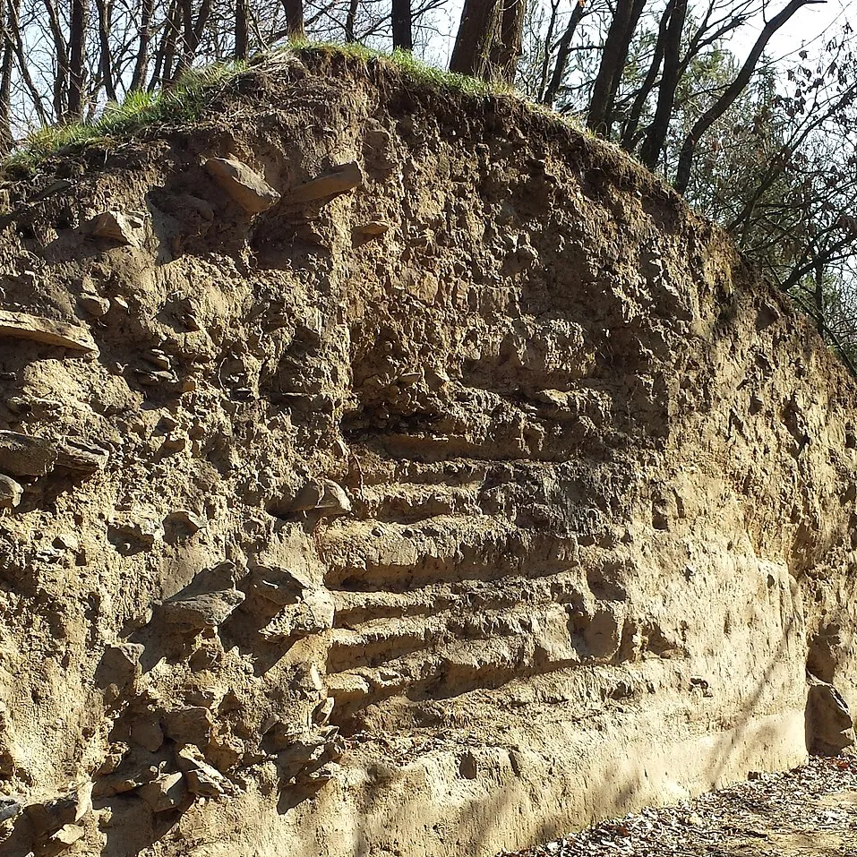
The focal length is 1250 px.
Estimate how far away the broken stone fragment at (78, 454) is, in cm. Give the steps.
Edge pixels: (57, 447), (107, 461)
Actual span ≈ 19.4 cm
Span in the image = sqrt((107 - 57)^2 + (461 - 447)^2) = 52 px
Depth = focal length * actual span / span in the image = 1250 * 19.4 / 52 = 466.3 cm
